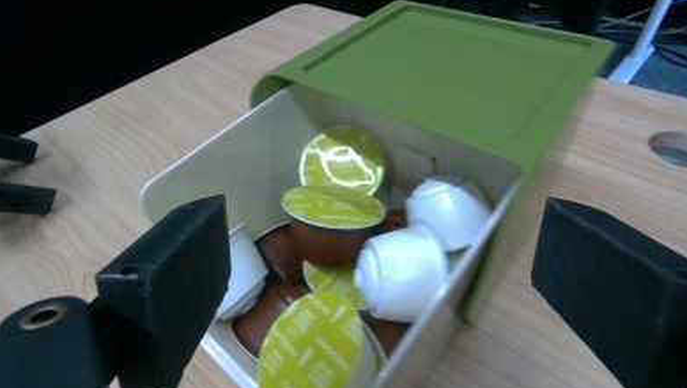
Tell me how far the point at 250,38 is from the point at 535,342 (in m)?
0.52

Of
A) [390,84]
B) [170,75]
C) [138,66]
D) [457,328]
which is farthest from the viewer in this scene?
[138,66]

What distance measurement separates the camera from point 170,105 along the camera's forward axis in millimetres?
446

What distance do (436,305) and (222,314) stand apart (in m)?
0.11

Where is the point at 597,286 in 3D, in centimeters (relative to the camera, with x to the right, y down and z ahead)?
(4.9, 1.8, 7.4)

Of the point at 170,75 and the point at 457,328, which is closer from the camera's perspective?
the point at 457,328

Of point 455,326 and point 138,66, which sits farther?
point 138,66

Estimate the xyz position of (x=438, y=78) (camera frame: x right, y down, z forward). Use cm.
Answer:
(4.8, -5.8, 19.6)

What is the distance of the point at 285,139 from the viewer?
0.760ft

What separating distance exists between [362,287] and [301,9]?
1.852 feet

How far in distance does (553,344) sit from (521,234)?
6.6 centimetres

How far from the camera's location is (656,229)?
26.9 cm

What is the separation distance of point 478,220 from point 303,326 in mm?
98

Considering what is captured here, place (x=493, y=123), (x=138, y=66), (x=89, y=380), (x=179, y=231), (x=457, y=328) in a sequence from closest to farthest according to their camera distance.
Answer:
(x=89, y=380), (x=179, y=231), (x=493, y=123), (x=457, y=328), (x=138, y=66)

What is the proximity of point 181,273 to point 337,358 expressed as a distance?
100mm

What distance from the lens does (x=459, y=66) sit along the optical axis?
20.5cm

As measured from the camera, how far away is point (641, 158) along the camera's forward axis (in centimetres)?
31.9

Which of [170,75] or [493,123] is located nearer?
[493,123]

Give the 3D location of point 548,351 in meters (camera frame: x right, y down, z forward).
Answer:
(0.117, 0.090, 0.217)

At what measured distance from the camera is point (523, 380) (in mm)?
208

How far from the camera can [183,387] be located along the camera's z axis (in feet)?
0.72

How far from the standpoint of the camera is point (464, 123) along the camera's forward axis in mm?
167

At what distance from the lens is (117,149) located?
393mm
